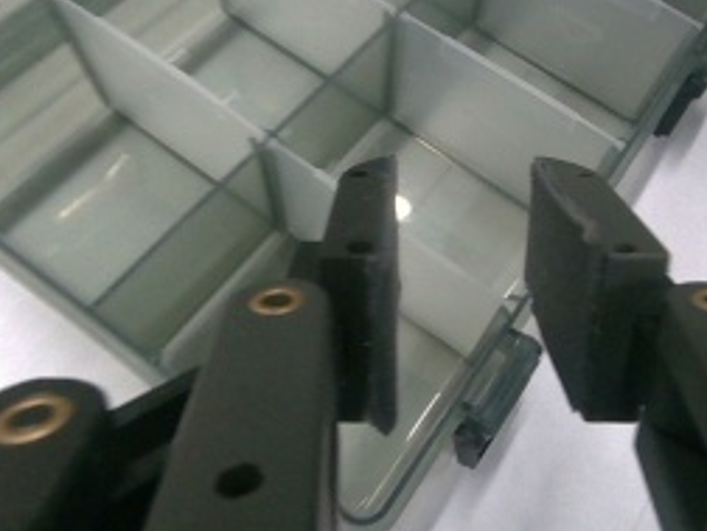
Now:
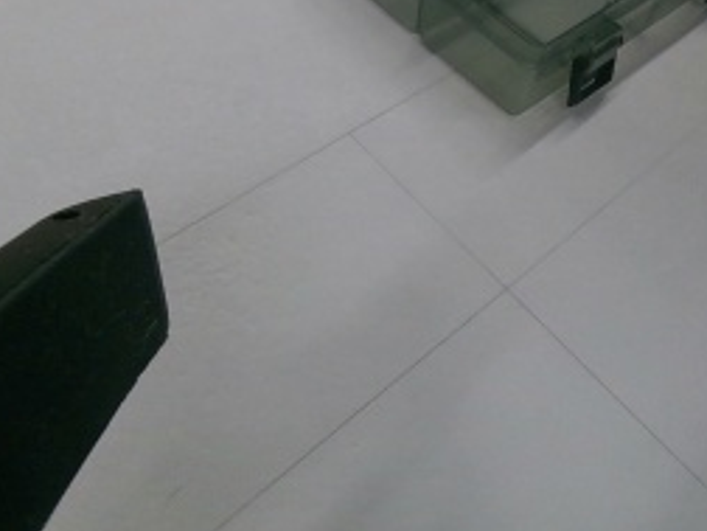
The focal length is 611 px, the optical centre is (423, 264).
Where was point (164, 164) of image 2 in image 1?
out of view
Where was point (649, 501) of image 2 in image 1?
out of view
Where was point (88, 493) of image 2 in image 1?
out of view
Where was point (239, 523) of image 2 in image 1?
out of view
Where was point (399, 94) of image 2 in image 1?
hidden
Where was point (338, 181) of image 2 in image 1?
out of view
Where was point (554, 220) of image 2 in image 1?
out of view
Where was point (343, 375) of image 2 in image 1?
out of view
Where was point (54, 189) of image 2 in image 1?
out of view
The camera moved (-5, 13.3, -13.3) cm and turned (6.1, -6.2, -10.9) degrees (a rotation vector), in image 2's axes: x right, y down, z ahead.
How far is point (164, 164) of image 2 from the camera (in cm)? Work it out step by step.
Same point in image 1: out of view, so can't triangulate
Depth ≈ 23.6 cm
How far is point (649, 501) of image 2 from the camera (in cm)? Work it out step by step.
Same point in image 1: out of view, so can't triangulate
Depth ≈ 19.4 cm
